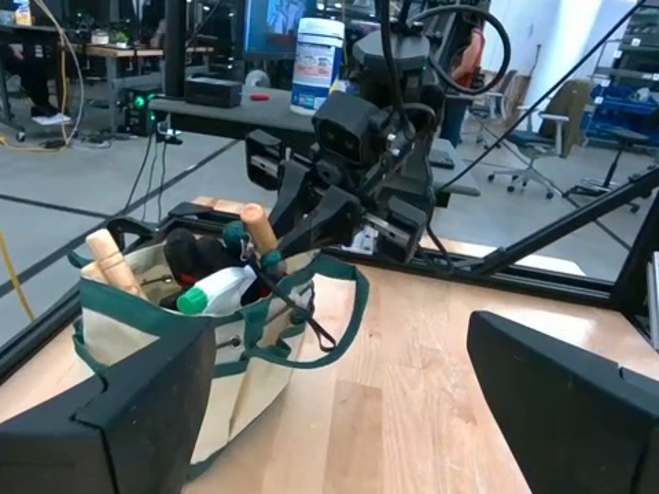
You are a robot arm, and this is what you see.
Prompt: Is the gripper going to be short of the green bottle at (214, 287) even after moving 40 centimeters in the direction it points?
Response: no

Prompt: Relative to where the hand is now, is the green bottle at (214, 287) left or right?
Response: left

